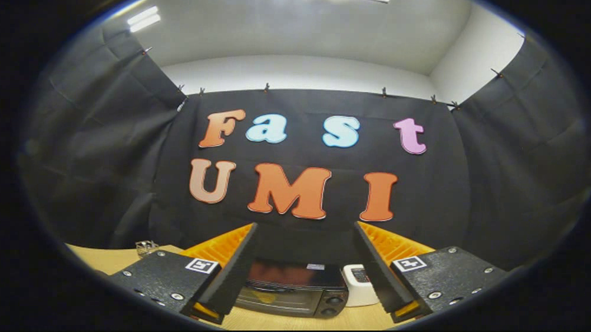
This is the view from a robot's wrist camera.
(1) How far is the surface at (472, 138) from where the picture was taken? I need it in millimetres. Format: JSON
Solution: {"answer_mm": 904}
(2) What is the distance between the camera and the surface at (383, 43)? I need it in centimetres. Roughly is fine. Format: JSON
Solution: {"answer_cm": 190}
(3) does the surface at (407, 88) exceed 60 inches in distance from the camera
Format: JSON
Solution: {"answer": true}
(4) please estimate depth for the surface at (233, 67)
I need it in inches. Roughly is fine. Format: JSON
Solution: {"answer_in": 89}
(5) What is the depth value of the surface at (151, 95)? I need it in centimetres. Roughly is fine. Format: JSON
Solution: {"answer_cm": 101}
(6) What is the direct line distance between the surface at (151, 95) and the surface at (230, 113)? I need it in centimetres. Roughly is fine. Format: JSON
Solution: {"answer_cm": 66}
